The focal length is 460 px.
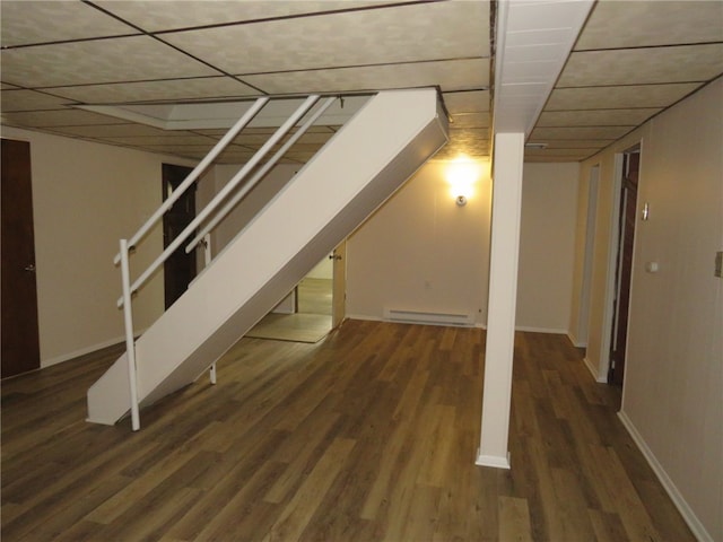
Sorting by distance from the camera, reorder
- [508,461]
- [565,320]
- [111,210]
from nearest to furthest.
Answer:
[508,461] < [111,210] < [565,320]

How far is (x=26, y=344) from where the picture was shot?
14.0 feet

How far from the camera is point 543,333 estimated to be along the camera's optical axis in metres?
6.12

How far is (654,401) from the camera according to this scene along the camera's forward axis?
289cm

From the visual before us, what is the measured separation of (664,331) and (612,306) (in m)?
1.54

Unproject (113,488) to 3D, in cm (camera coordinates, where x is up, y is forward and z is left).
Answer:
(-123, 259, 140)

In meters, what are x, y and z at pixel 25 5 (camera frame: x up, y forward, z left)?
(0.94, 1.62, 1.19)

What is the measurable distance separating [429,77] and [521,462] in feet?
7.78

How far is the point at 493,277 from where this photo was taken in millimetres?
2840

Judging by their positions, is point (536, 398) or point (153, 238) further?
point (153, 238)

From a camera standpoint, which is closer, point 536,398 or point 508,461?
point 508,461

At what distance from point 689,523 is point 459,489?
113 cm

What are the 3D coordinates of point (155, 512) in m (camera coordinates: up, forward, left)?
(-1.26, 2.38, 1.07)

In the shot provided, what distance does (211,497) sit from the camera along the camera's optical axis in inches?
99.2

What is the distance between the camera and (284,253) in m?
2.85

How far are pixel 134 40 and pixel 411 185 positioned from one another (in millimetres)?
4833

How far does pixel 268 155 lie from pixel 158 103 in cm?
275

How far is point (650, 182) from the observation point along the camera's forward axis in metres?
3.24

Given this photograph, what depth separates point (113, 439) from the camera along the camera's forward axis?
124 inches

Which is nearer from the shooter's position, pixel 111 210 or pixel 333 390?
pixel 333 390

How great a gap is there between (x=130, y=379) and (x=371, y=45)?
2.75 m

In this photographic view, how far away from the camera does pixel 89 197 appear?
190 inches

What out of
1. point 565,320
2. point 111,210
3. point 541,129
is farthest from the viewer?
point 565,320
